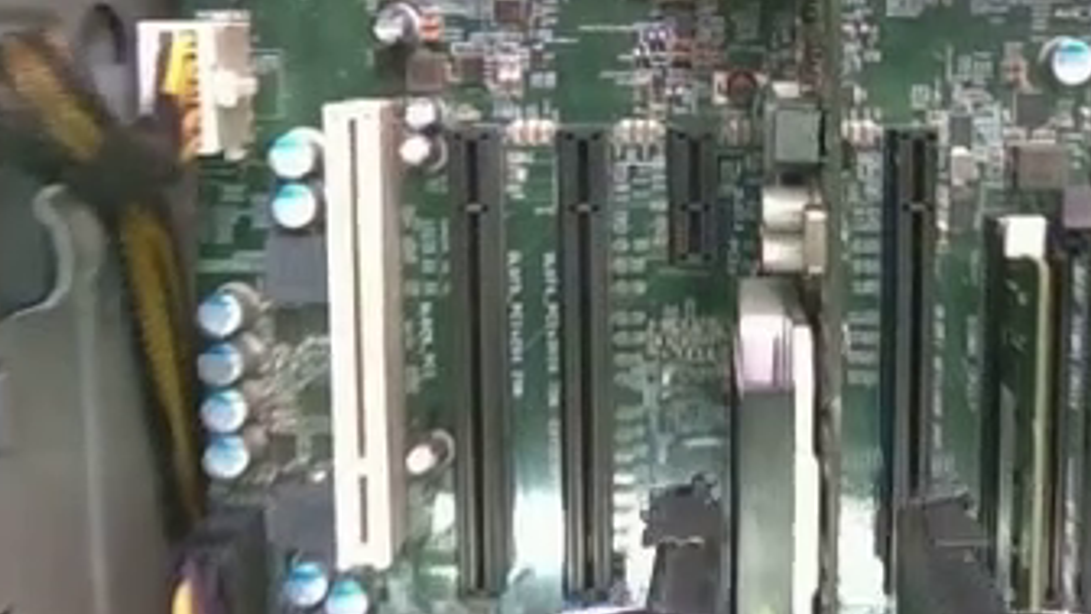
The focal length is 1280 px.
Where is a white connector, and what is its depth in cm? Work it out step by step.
Location: (365, 131)
Edges: (359, 101), (370, 566)
Size in the image = √((370 - 359)² + (566 - 101)²) = 465 px
True size ≈ 8.6 cm
Depth = focal length · true size / size in the image = 1280 · 8.6 / 465 = 23.7 cm
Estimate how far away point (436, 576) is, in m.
0.248
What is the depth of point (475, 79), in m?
0.240
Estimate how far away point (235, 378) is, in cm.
23.9
